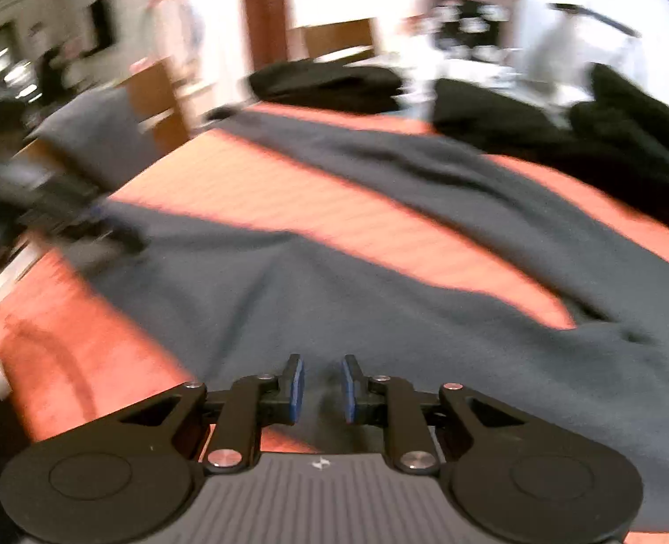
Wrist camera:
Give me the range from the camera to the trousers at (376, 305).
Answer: Approximately 24.3 cm.
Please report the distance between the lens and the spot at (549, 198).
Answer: Approximately 32.9 cm.
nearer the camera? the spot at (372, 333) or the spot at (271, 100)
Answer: The spot at (372, 333).
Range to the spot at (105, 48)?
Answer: Approximately 269.5 cm.
